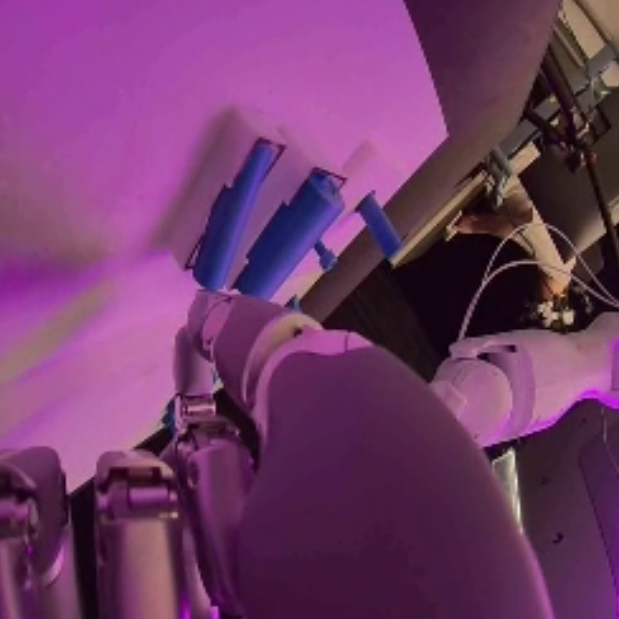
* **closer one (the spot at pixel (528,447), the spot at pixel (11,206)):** the spot at pixel (11,206)
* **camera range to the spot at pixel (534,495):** 221.4 cm
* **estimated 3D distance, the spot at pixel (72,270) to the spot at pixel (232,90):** 7.0 cm
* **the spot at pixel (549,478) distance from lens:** 224.0 cm
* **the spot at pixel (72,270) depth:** 9.9 cm
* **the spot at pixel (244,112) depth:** 11.1 cm
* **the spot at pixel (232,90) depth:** 10.3 cm
